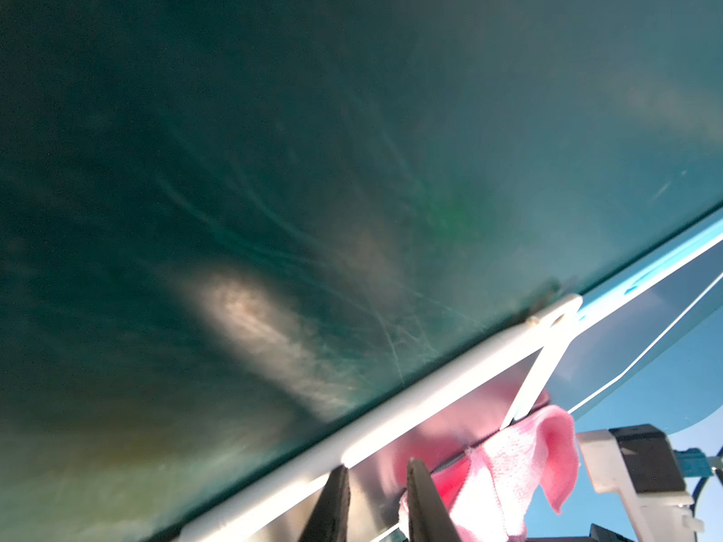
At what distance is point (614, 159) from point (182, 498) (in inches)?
4.77

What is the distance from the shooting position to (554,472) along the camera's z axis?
0.670ft

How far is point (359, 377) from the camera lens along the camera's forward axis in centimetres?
7.9

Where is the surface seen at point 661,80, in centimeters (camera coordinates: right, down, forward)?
(5.2, -3.1, 5.1)

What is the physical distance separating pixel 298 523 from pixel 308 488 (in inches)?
1.59

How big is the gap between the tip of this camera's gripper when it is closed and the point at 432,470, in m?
0.107

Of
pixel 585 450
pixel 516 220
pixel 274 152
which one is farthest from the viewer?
pixel 585 450

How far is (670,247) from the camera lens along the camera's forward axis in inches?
4.38

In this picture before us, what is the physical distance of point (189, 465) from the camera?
0.230 ft

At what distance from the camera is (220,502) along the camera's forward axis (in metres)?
0.086

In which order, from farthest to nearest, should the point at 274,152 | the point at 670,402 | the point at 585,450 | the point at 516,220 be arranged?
the point at 670,402, the point at 585,450, the point at 516,220, the point at 274,152

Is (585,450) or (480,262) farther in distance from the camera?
(585,450)

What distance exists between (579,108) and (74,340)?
0.260ft

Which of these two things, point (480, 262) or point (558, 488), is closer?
point (480, 262)

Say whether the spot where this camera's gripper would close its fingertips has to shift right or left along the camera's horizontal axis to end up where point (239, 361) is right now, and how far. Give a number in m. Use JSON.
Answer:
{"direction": "left", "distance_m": 0.028}

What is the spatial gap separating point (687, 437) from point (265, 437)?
0.698 meters

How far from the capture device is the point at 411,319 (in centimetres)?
7.0

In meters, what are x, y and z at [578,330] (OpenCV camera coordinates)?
(0.087, 0.022, 0.115)

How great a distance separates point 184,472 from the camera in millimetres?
71

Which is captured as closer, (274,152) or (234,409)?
(274,152)

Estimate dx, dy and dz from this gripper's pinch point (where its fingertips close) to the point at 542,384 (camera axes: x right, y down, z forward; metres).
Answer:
(0.092, 0.004, 0.062)

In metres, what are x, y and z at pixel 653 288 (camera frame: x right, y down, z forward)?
(0.153, 0.008, 0.148)

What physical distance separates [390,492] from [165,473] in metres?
0.117

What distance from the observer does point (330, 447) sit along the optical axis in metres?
0.087

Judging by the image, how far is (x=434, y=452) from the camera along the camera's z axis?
0.146 metres

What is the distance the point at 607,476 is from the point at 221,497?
213 mm

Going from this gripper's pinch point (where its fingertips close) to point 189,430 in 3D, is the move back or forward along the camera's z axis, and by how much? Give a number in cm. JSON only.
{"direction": "back", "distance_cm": 3.0}
